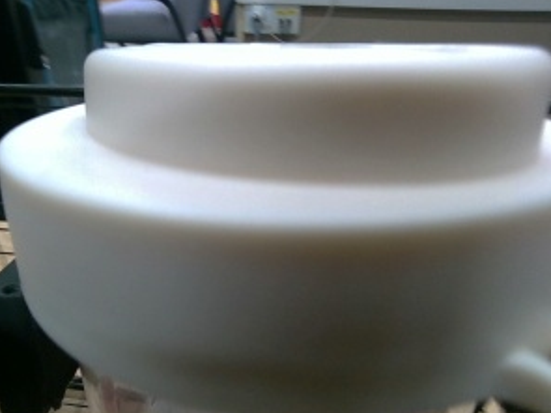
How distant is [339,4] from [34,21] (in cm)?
89.1

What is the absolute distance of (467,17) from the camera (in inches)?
50.47

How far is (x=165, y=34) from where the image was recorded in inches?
110.42

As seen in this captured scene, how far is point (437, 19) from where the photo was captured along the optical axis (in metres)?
1.28

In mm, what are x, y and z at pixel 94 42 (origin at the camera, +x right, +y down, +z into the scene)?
(-710, -646, 1519)

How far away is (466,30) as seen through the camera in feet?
4.27

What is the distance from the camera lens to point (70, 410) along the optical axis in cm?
19.8

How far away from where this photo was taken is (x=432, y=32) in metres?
1.30

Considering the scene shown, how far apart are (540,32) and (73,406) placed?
156.1cm

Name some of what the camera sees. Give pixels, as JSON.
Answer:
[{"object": "wide white lid", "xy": [301, 217]}]

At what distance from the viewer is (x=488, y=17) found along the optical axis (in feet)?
4.21

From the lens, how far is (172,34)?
283.0 cm

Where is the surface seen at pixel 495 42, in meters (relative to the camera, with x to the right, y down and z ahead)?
(0.668, -0.504, 1.324)
